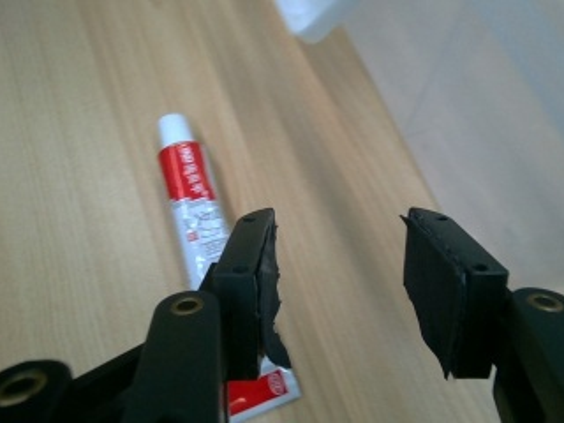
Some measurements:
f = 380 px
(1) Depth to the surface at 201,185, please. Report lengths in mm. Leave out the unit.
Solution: 166
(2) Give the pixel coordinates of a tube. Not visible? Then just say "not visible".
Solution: 192,196
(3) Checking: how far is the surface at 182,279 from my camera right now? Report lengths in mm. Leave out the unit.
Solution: 172
